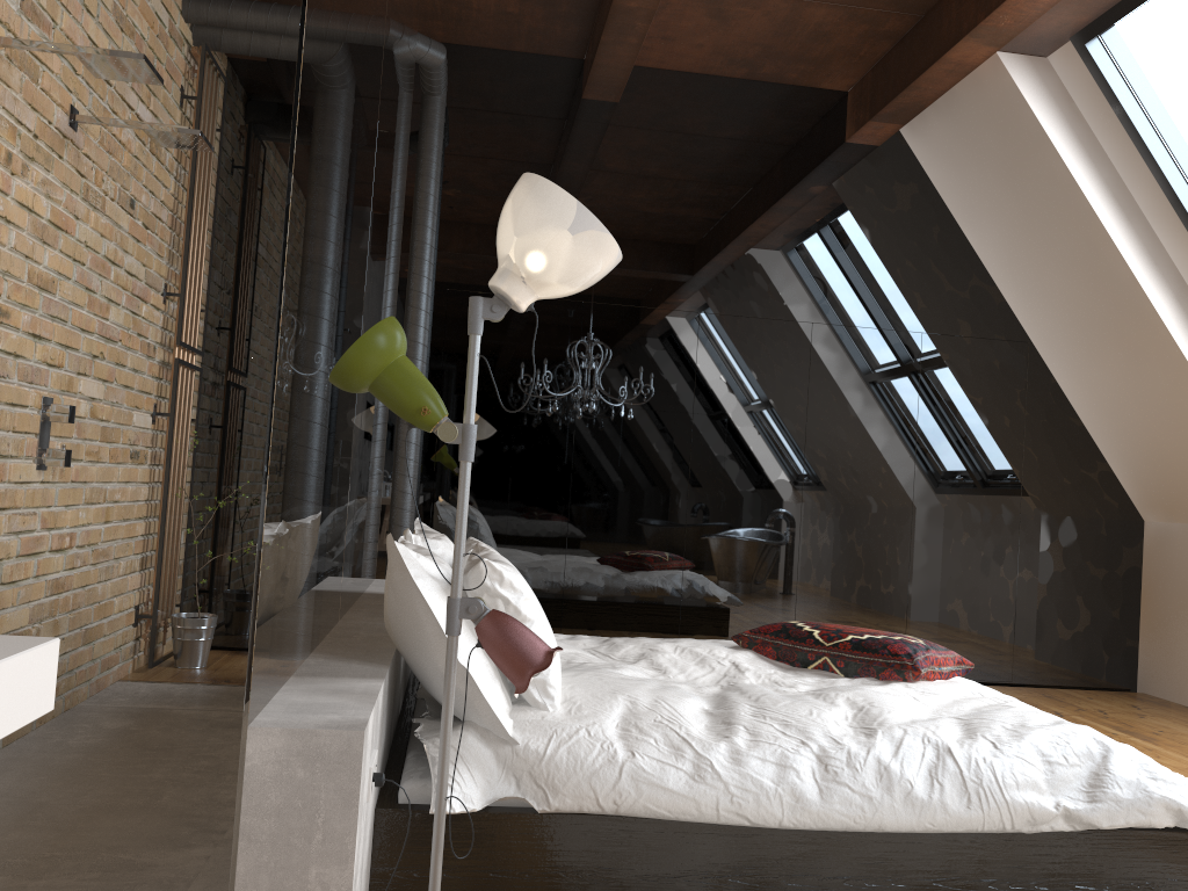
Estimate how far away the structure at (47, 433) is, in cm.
346.9
